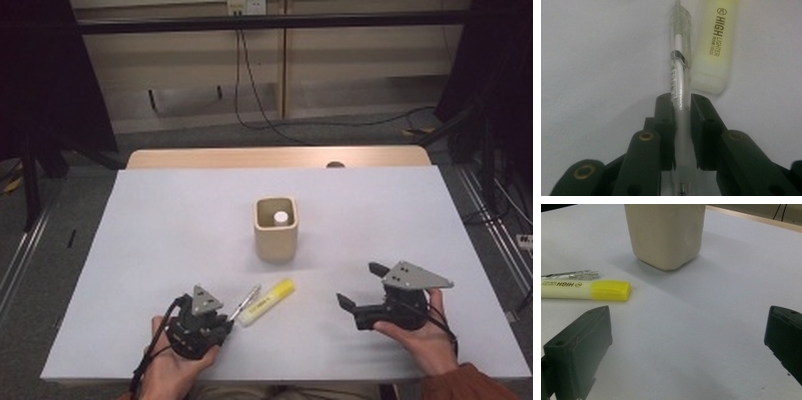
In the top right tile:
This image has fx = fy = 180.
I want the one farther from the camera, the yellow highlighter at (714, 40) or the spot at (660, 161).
yellow highlighter at (714, 40)
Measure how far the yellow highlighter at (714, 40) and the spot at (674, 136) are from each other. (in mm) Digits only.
73
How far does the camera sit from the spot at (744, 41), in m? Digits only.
0.143
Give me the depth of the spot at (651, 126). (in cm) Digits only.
8.5
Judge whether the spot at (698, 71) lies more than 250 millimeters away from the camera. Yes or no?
No.
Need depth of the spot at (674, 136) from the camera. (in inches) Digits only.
3.4
